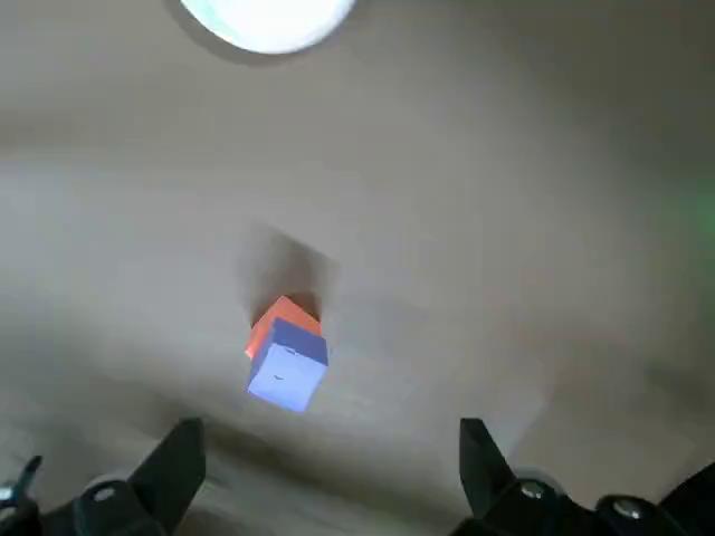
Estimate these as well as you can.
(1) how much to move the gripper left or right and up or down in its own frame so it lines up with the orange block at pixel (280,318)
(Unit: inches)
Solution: left: 3.0, down: 1.3
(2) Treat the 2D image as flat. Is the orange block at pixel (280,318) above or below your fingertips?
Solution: above
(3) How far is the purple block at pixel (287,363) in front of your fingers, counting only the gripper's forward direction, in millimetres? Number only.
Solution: 247
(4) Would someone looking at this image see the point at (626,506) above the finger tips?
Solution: no
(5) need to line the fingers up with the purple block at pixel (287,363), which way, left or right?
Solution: left
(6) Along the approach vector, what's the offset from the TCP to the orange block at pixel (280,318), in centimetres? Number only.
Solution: 30.0
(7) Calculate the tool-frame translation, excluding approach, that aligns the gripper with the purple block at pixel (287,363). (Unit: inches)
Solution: left: 2.4, down: 2.5
